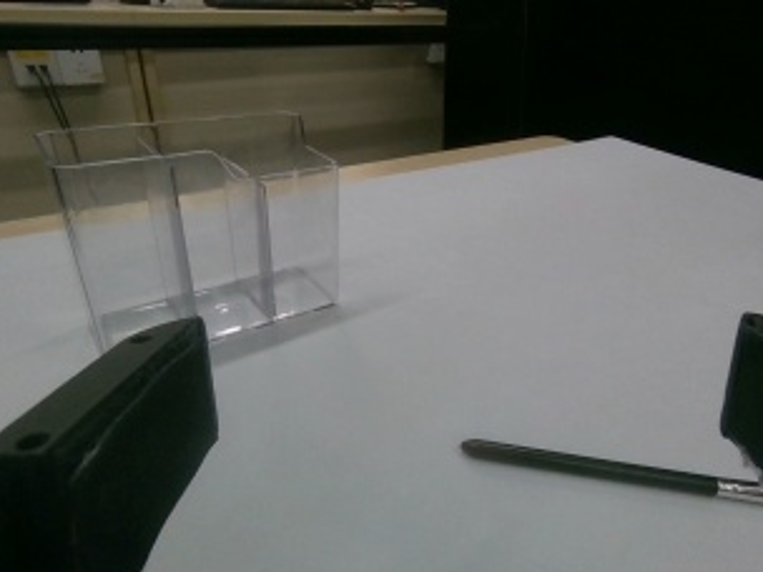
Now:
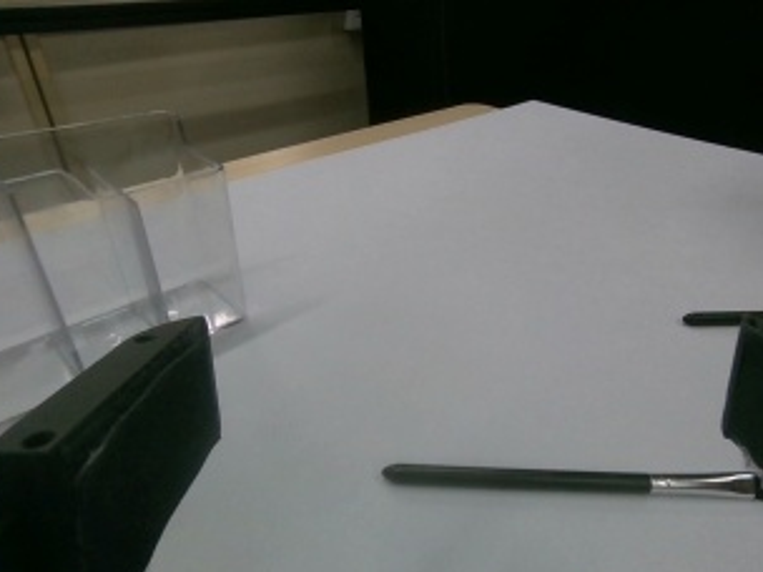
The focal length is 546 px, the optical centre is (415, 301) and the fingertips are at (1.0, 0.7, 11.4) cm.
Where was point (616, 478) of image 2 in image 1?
[684, 477]
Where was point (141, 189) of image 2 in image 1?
[272, 178]
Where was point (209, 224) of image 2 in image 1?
[319, 215]
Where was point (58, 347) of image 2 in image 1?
[181, 309]
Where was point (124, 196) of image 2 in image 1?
[256, 182]
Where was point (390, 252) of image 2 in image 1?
[470, 259]
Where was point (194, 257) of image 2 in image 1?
[299, 245]
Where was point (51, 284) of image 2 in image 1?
[187, 252]
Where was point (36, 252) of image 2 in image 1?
[181, 221]
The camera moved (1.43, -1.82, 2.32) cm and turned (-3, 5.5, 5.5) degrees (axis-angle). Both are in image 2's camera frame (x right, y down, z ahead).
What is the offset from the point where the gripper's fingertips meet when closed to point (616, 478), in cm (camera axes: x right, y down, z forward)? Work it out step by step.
In image 1: (684, 477)
Lens distortion: small
Without the rotation = (684, 477) rotated by (3, -5.5, -5.5) degrees = (632, 417)
Parallax in y = 417 - 478 = -61 px
Pixels from centre = 417 - 301 = 116 px
Depth = (focal length × move down - pixels from centre × move ahead) / parallax = (546 × (-1.82) - 116 × 2.32) / (-61) = (-993.72 - 269.12) / (-61) = -1262.84 / (-61) = 20.7 cm
Right of the camera = (x - centre x) × depth / focal length = (616 - 415) × 20.7 / 546 = 7.6 cm
Down from the camera = (y - centre y) × depth / focal length = (478 - 301) × 20.7 / 546 = 6.7 cm
From the fingertips = (right, down, depth) - fingertips = (7.6, 6.7, 20.7) - (1.0, 0.7, 11.4) = (6.6, 6.0, 9.3) cm
Would closing now pinch that exact spot? no
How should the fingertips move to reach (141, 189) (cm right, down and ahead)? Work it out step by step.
In image 1: (272, 178)
Lens distortion: small
Without the rotation = (272, 178) rotated by (3, -5.5, -5.5) degrees = (199, 161)
Parallax in x = 199 - 141 = 58 px
Pixels from centre = 199 - 415 = -216 px
Depth = (focal length × move right - pixels from centre × move ahead) / parallax = (546 × 1.43 - (-216) × 2.32) / 58 = (780.78 - (-501.12)) / 58 = 1281.9 / 58 = 22.1 cm
Right of the camera = (x - centre x) × depth / focal length = (141 - 415) × 22.1 / 546 = -11.1 cm
Down from the camera = (y - centre y) × depth / focal length = (189 - 301) × 22.1 / 546 = -4.5 cm
From the fingertips = (right, down, depth) - fingertips = (-11.1, -4.5, 22.1) - (1.0, 0.7, 11.4) = (-12.1, -5.2, 10.7) cm
Would closing now pinch that exact spot? no
